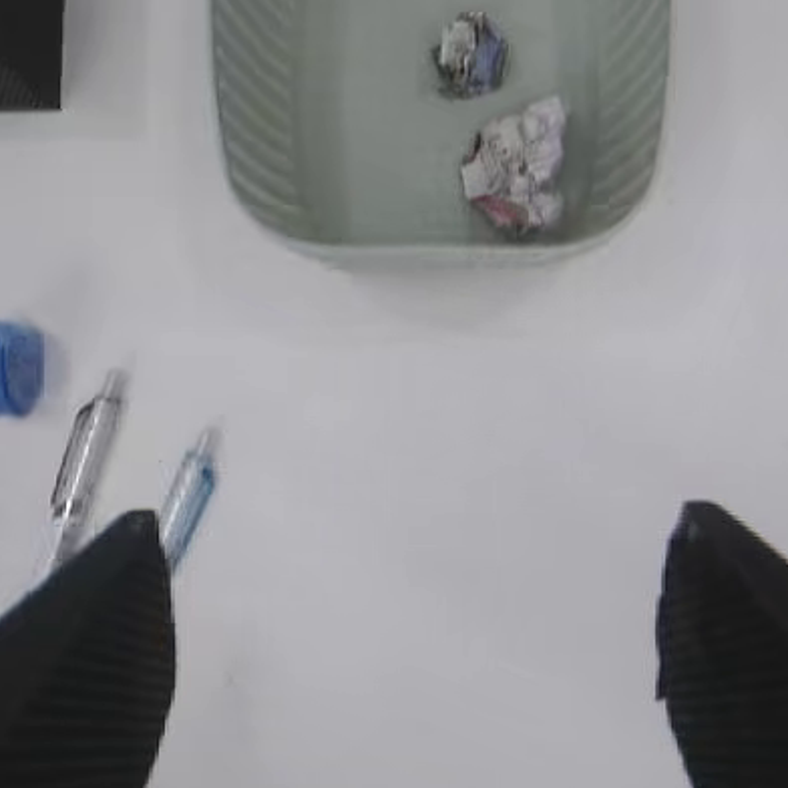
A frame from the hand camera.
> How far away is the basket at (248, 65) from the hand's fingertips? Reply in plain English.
The distance from the fingertips to the basket is 29.0 cm.
